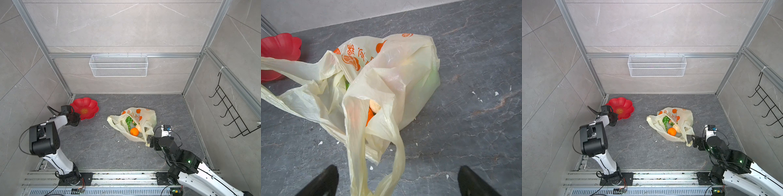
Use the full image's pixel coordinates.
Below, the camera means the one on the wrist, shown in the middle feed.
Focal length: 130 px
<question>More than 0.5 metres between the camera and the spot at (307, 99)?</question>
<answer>no</answer>
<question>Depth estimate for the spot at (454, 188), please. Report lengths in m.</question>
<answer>Roughly 0.231 metres.</answer>
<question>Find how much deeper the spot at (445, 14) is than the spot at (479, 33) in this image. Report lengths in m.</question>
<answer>0.082 metres farther.</answer>
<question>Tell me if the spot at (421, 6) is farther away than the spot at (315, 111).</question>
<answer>yes</answer>
